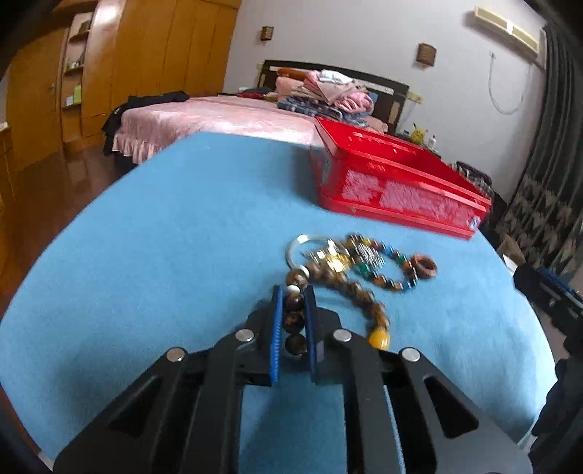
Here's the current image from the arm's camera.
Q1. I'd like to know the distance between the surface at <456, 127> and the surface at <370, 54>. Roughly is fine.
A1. 1202 millimetres

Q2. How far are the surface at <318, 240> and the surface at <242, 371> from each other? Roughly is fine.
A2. About 141 millimetres apart.

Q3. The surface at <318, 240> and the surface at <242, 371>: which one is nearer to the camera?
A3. The surface at <242, 371>.

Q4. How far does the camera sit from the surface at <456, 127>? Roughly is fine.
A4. Roughly 1614 millimetres.

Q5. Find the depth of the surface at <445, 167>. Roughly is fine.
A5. The surface at <445, 167> sits about 328 millimetres away.

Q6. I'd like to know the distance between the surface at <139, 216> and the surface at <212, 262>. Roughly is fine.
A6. ~95 millimetres

